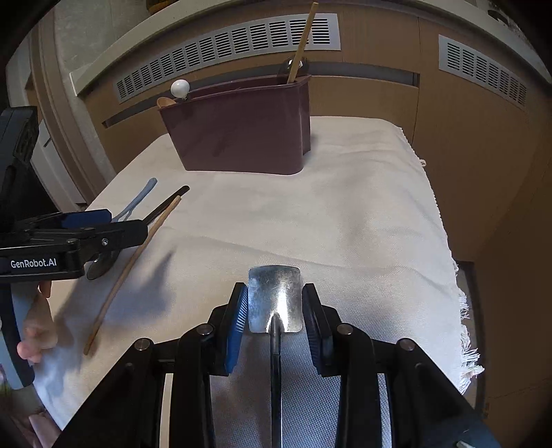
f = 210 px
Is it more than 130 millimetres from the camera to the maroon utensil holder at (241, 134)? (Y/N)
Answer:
Y
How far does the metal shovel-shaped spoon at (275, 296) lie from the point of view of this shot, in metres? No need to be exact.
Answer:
0.12 metres
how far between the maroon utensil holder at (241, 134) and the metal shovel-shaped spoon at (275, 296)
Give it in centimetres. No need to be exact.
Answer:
18 centimetres
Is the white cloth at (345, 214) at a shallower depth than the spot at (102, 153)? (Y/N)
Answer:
Y
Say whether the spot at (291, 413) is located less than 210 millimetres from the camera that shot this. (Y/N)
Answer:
Y
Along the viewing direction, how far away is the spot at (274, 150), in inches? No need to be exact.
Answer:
9 inches
